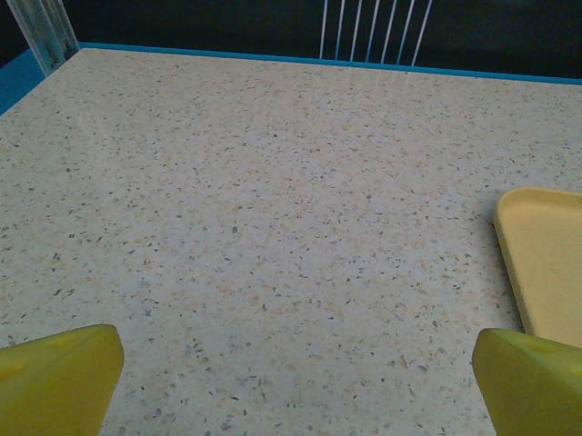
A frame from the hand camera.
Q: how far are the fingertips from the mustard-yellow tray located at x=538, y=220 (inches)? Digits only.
8.6
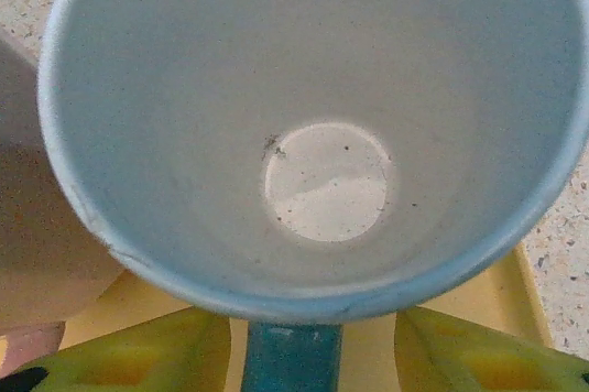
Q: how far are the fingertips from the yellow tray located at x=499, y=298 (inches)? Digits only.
3.2
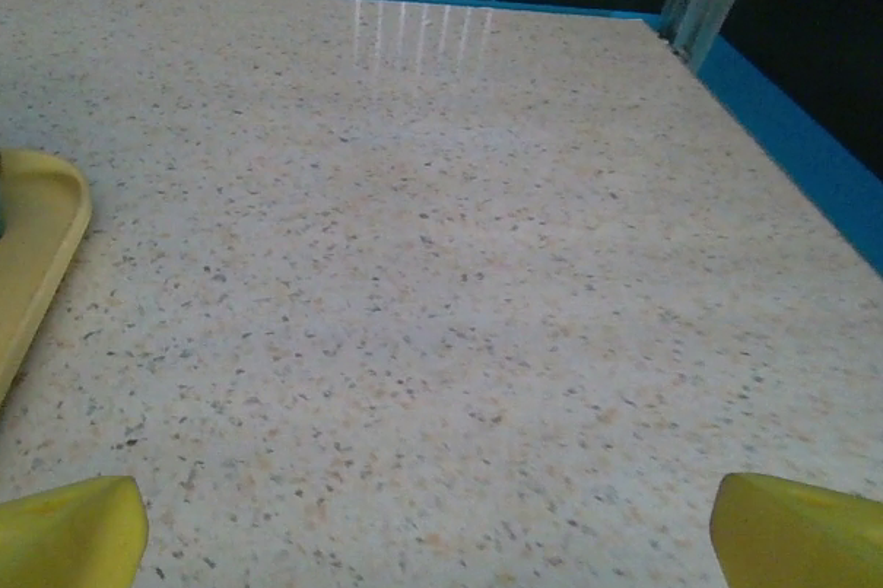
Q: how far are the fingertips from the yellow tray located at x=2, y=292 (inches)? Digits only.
7.0
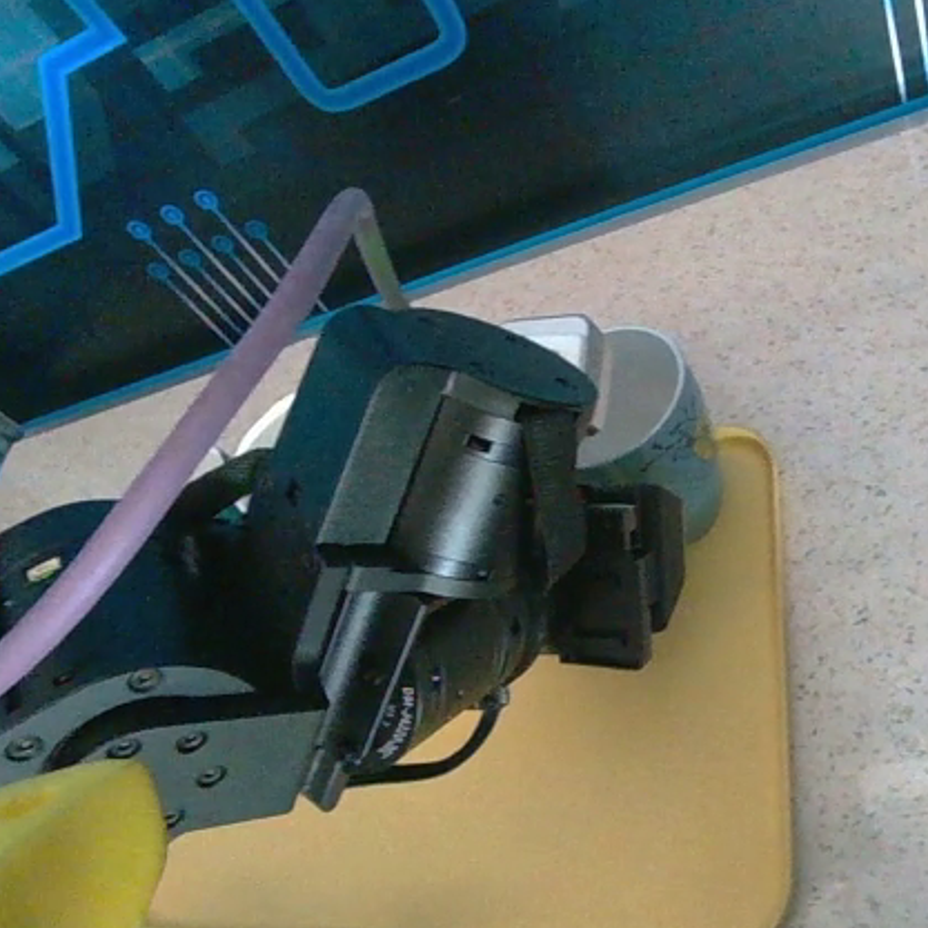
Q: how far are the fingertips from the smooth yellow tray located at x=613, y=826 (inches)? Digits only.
13.0
